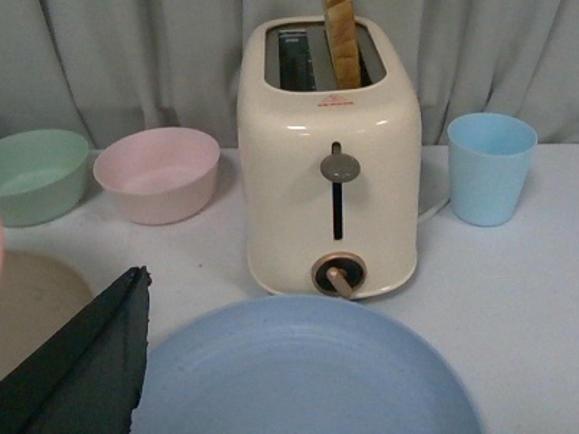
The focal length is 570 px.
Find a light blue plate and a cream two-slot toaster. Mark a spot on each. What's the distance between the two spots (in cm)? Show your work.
Light blue plate: at (308, 387), depth ≈ 37.7 cm
Cream two-slot toaster: at (331, 155), depth ≈ 36.0 cm
Gap in the image plane ≈ 15.4 cm
Depth gap = 37.7 - 36.0 = 1.7 cm
Total distance = √(gap in the image plane² + depth gap²) = √(15.4² + 1.7²) = 15.5 cm
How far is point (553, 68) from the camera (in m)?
0.585
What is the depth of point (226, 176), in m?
0.605
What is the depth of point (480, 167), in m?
0.487
